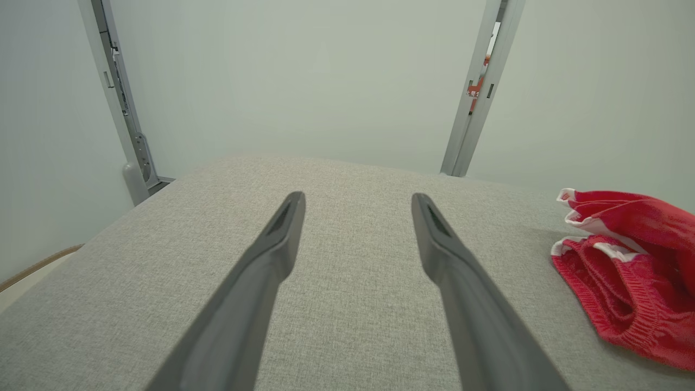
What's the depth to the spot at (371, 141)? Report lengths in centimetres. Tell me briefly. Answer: Close to 77 cm.
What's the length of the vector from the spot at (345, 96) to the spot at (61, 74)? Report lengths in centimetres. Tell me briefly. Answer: Close to 59 cm.
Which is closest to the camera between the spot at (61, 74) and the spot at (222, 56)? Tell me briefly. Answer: Closer: the spot at (61, 74)
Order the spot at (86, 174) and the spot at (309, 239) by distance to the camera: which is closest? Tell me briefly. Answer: The spot at (309, 239), I think.
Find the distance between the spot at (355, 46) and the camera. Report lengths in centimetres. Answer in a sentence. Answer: I'd say 65 cm.
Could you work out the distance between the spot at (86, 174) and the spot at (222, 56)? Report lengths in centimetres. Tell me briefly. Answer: Estimated: 43 cm.
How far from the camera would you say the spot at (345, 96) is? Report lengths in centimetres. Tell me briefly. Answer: Maybe 72 cm.
